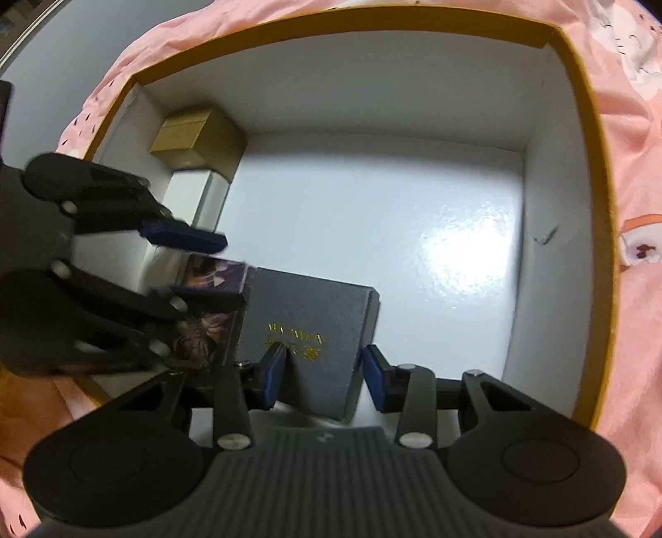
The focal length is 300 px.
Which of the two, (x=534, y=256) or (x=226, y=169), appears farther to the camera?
(x=226, y=169)

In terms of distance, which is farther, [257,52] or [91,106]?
[91,106]

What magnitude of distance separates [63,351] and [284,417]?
5.01 inches

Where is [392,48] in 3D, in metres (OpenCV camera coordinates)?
(0.035, -0.122, 0.129)

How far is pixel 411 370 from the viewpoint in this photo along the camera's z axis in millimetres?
96

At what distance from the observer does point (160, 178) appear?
0.242 m

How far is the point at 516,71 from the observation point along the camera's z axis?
11.0 cm

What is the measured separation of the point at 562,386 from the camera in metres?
0.078

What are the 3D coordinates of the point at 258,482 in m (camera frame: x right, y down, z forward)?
(-0.012, 0.035, 0.045)

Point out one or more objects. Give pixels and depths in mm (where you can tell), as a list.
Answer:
- gold-tan carton [195, 133]: 204 mm
- white floor [414, 207]: 196 mm
- small white box [199, 195]: 224 mm
- purple patterned box [207, 327]

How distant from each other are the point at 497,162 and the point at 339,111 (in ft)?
0.384

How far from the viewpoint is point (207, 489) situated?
42mm

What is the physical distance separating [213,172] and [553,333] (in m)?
0.249

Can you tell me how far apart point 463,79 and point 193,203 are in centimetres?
20.8

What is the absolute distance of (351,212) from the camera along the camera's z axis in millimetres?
211

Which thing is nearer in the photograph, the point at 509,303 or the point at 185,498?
the point at 185,498

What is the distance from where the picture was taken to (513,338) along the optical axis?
15.4 cm

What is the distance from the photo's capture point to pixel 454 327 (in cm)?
17.2
